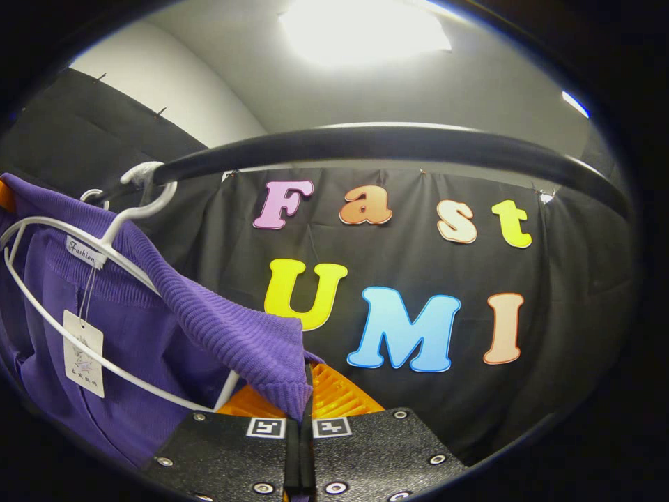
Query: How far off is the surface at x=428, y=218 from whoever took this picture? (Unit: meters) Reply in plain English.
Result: The distance between the lens and the surface at x=428, y=218 is 0.86 m.
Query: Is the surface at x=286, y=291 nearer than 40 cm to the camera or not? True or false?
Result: False
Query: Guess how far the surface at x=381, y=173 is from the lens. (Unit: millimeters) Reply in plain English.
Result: The distance from the camera to the surface at x=381, y=173 is 1065 mm.
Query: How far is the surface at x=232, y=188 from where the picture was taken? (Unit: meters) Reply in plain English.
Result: In camera coordinates, the surface at x=232, y=188 has a depth of 1.23 m.
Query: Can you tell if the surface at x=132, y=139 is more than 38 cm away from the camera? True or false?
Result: True
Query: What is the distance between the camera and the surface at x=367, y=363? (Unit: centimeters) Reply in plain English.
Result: The distance between the lens and the surface at x=367, y=363 is 61 cm.
